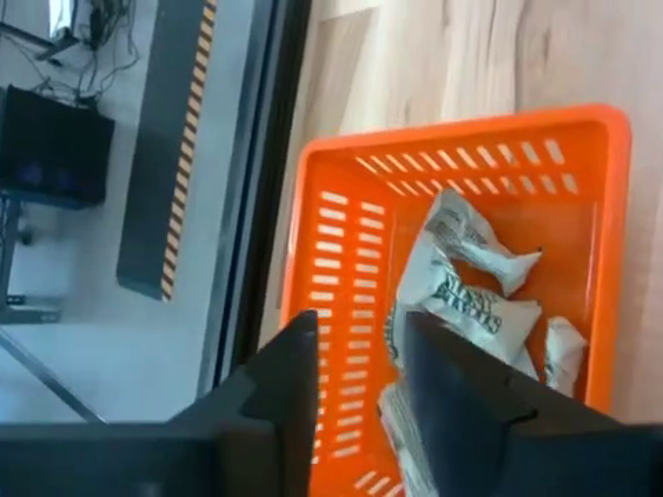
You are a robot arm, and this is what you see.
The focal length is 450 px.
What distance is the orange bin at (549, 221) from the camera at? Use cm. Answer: 17.0
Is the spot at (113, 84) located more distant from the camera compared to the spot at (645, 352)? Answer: Yep
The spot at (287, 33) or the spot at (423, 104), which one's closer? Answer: spot at (423, 104)
